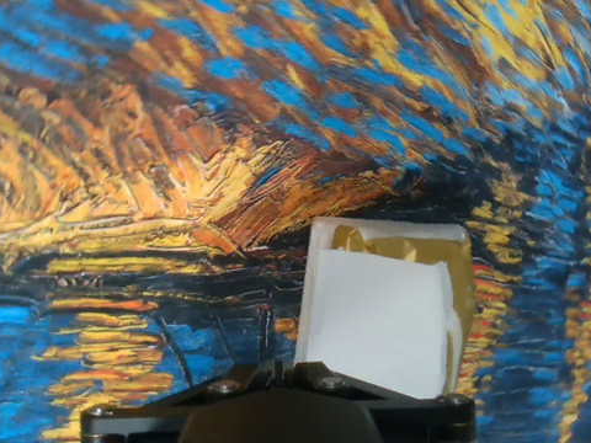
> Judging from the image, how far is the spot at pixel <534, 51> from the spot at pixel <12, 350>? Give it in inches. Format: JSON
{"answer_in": 15}
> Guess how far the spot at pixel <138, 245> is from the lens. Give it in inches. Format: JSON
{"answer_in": 10}
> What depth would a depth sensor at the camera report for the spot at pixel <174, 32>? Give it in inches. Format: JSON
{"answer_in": 9}
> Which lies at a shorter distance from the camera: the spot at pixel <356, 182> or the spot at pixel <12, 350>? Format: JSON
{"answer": "spot at pixel <12, 350>"}
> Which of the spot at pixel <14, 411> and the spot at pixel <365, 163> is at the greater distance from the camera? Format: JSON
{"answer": "spot at pixel <365, 163>"}
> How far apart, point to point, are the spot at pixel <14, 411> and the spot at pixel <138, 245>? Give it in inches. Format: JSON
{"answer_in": 3}
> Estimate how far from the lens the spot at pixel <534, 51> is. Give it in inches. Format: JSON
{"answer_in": 16}
